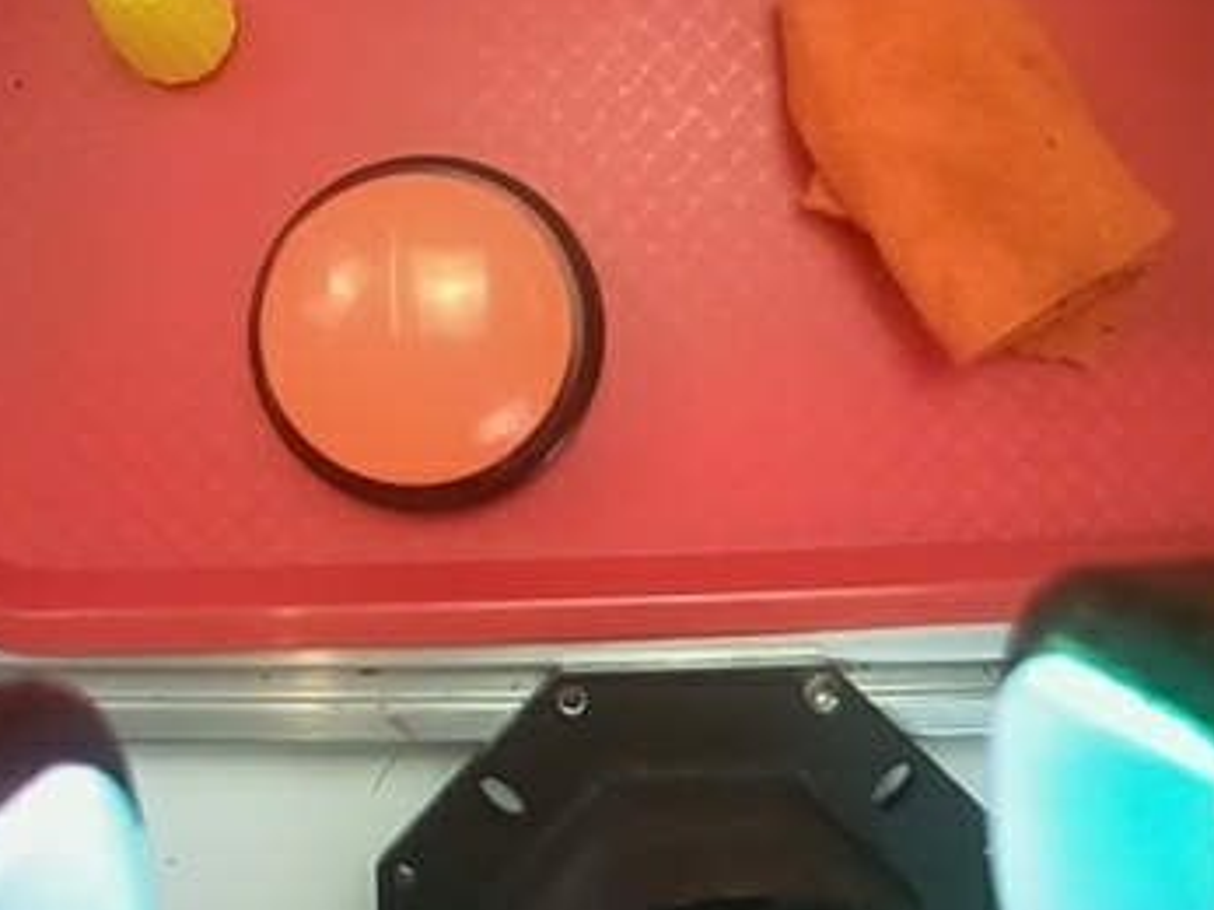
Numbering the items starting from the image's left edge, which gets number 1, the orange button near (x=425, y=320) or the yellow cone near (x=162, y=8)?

the yellow cone

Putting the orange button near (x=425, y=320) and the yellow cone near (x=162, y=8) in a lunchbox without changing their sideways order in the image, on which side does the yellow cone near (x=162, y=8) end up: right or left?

left

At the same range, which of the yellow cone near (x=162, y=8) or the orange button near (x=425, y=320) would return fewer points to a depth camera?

the yellow cone

